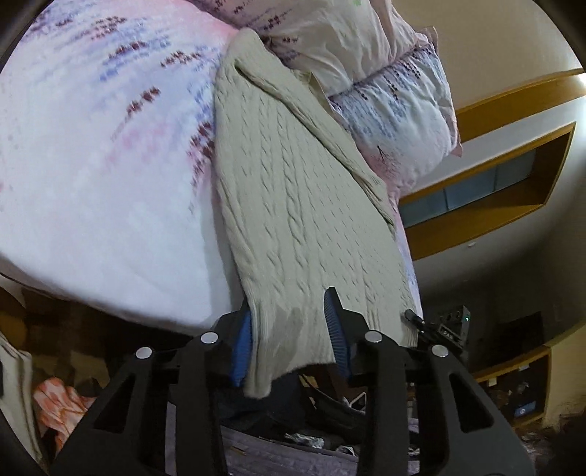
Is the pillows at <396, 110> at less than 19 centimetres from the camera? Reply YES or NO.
NO

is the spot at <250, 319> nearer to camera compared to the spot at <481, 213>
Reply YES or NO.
YES

